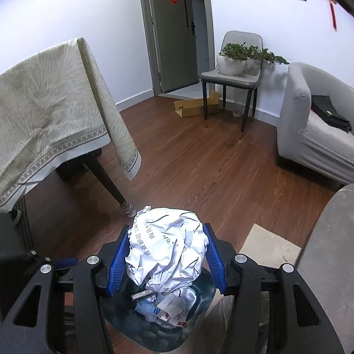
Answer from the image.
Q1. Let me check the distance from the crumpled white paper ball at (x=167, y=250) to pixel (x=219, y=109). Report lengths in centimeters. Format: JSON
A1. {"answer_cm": 167.3}

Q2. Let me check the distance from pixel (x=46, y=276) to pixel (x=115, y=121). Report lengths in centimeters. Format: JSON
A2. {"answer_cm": 40.0}

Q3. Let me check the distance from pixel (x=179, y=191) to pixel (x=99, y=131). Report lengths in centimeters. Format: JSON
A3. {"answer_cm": 56.0}

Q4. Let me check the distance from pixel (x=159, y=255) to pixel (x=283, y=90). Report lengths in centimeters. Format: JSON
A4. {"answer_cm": 157.6}

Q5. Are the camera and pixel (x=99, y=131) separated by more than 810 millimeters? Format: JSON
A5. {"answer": false}

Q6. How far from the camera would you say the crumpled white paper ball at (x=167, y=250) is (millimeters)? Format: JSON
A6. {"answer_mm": 90}

